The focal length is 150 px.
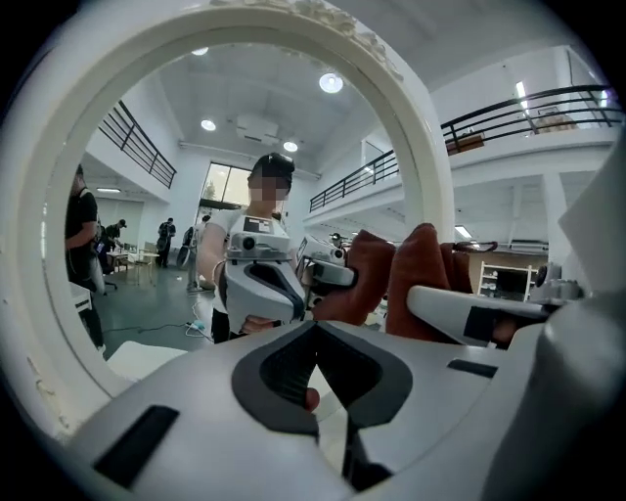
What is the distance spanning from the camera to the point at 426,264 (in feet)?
0.331

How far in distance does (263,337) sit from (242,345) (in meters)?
0.014

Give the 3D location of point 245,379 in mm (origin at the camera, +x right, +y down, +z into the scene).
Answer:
(-27, 50, 43)

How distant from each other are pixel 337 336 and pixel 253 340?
5.0 cm

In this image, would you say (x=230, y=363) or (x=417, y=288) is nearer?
(x=230, y=363)

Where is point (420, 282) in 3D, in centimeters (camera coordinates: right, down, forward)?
(8.4, 2.7, 10.2)

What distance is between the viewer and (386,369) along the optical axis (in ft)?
0.158

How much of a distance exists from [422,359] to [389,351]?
0.053 feet

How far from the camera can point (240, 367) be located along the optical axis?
49 mm

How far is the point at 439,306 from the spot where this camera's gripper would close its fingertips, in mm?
83

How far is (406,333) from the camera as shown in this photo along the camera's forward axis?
97 millimetres

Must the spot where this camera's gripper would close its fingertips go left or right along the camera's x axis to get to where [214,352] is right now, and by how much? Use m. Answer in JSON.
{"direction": "left", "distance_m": 0.058}

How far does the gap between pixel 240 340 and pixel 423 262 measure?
0.141 meters

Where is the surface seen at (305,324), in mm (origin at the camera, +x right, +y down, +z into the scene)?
(-6, 53, 97)

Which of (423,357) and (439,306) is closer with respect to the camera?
(423,357)

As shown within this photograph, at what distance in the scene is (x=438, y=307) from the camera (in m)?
0.076

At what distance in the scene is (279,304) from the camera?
0.104 metres

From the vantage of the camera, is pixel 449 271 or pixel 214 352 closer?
pixel 214 352

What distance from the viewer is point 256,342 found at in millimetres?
71

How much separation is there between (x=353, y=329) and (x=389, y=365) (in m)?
0.041

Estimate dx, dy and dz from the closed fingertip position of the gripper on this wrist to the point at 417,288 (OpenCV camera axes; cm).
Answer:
(7.1, -2.3, -1.2)

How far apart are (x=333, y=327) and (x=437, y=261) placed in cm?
9.4

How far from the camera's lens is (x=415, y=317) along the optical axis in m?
0.095

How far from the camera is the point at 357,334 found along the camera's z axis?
0.083m
